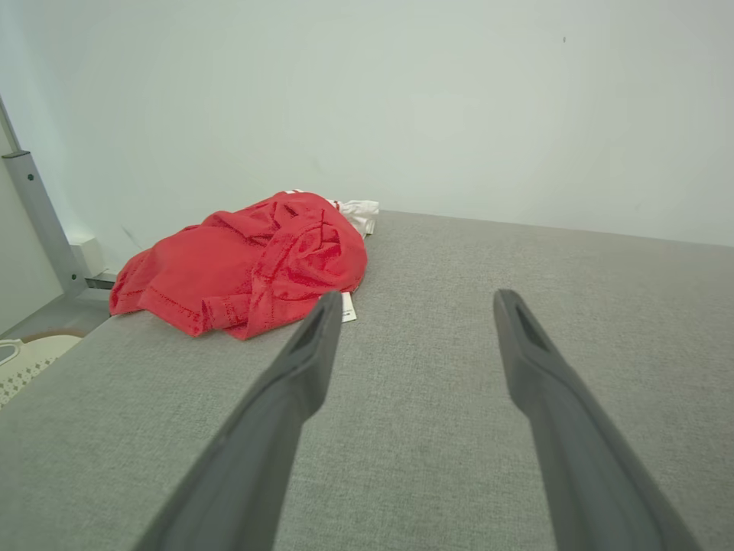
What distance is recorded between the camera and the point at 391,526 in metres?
0.183

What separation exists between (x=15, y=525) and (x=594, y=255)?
51.0cm

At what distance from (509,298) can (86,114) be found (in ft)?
3.218

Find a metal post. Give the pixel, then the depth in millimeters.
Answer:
[40,218], 811 millimeters

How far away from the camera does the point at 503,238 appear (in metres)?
0.436

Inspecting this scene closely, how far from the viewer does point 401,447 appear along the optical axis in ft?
0.702

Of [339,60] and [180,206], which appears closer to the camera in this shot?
[339,60]

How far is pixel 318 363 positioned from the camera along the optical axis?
8.5cm

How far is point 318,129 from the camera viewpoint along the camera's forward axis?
2.274ft

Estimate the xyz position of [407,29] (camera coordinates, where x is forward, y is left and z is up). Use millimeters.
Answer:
(589, -64, 389)

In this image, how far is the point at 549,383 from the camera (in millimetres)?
69

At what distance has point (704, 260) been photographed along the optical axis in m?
0.382

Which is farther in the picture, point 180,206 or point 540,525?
point 180,206

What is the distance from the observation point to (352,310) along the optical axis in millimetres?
314

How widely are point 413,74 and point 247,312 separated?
0.506 metres

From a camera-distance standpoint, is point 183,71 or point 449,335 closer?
point 449,335

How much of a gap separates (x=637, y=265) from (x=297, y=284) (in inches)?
13.96

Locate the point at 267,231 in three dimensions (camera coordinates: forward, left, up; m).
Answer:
(0.343, 0.086, 0.039)
